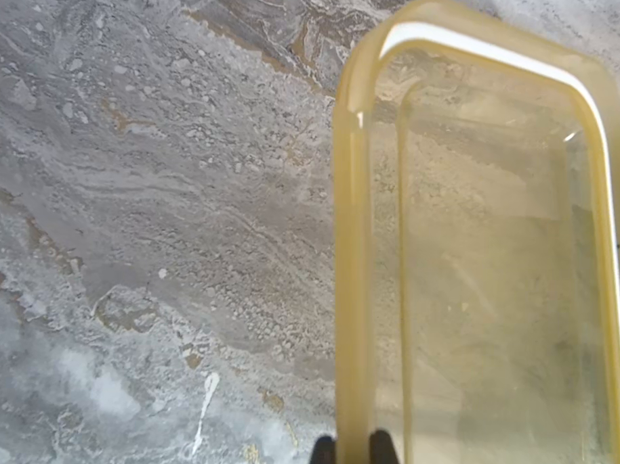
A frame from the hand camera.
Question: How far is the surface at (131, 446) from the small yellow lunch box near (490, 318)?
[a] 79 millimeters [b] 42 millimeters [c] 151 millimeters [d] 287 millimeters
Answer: c

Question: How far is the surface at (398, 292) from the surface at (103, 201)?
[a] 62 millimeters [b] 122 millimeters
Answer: b

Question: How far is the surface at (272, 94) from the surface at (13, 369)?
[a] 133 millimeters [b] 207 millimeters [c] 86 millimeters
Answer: a

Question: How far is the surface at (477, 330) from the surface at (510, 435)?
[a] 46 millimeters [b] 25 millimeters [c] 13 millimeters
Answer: a

